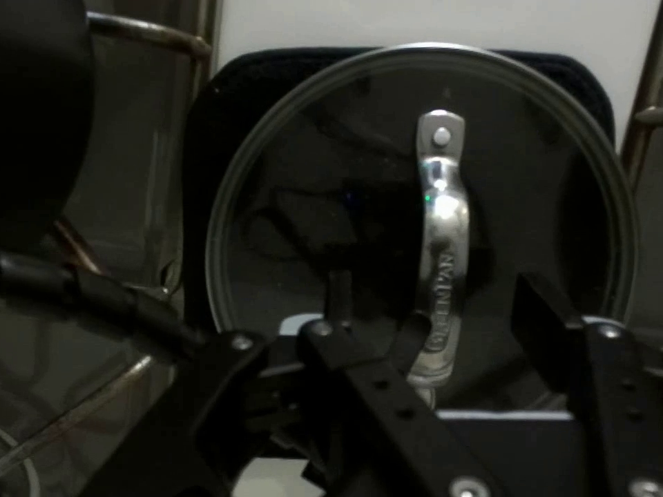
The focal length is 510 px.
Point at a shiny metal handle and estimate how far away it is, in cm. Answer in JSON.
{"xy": [440, 275], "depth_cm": 16.8}
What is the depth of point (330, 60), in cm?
19.8
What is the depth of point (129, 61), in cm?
21.2
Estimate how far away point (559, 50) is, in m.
0.201
